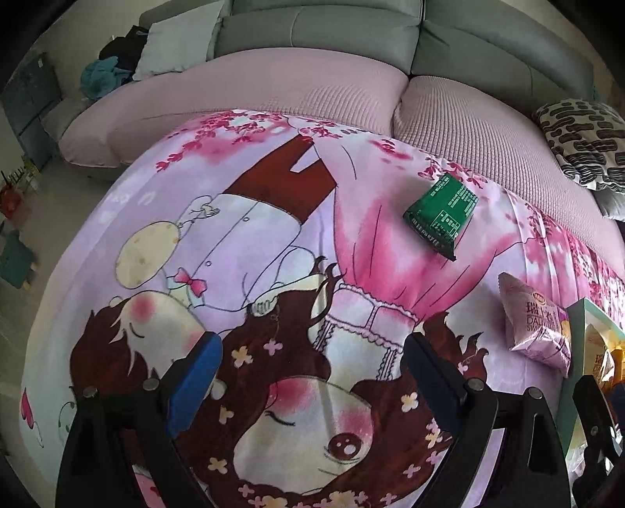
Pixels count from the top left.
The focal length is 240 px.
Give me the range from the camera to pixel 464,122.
291 mm
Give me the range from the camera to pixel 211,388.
129 mm
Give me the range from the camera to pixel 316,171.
203 mm
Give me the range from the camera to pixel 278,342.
141 mm
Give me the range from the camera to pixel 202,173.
204 mm
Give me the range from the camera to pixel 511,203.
206 mm
